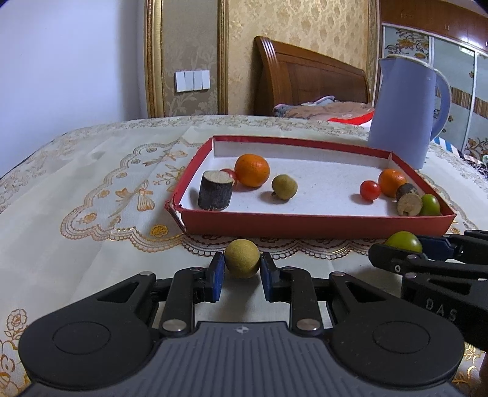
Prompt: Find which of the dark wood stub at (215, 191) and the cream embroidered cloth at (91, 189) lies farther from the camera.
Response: the cream embroidered cloth

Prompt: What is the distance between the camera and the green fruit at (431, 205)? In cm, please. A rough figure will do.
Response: 21 centimetres

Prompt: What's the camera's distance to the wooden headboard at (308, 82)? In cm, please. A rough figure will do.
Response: 134 centimetres

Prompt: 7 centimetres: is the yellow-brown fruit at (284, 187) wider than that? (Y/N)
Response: N

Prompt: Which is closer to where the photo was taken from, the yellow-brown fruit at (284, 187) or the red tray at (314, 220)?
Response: the red tray

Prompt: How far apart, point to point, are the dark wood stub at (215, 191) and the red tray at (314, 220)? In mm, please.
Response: 100 millimetres

